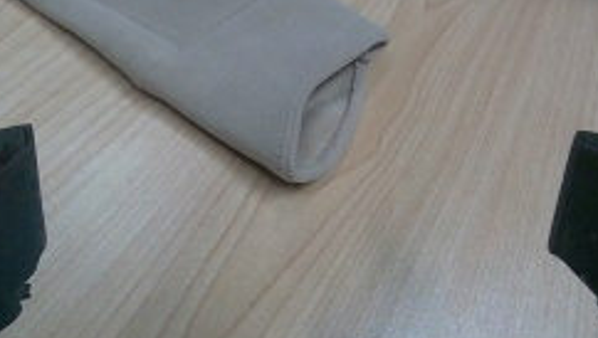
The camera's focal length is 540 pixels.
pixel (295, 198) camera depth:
0.156 m
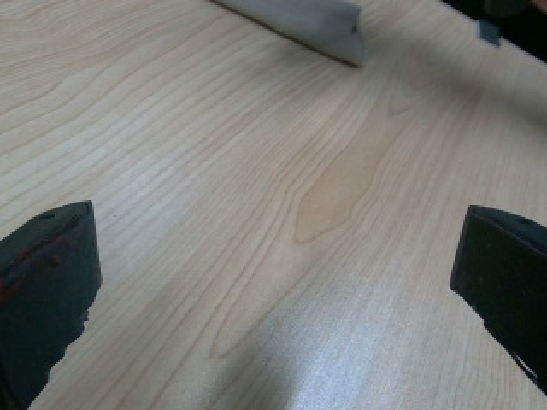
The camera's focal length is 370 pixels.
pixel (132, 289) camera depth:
0.122 m
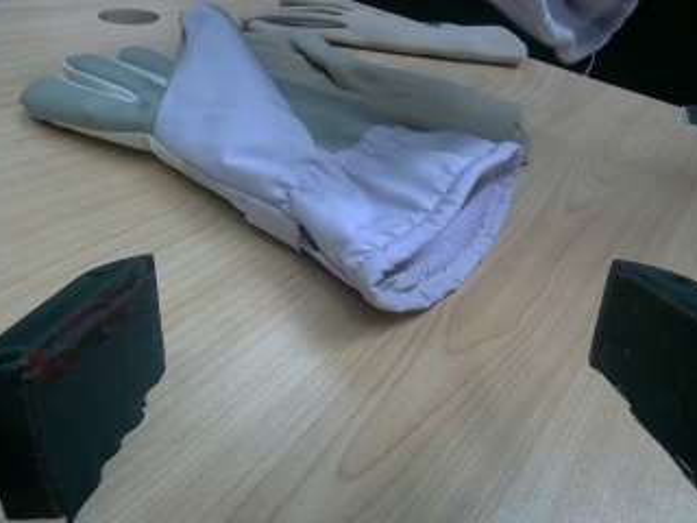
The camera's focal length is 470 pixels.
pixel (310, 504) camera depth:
0.119 m
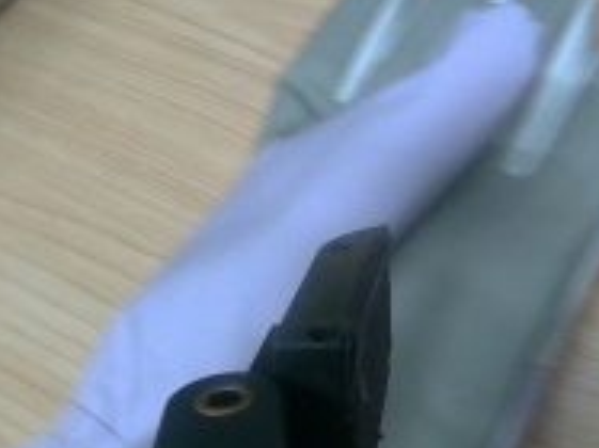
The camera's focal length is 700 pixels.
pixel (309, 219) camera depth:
0.148 m
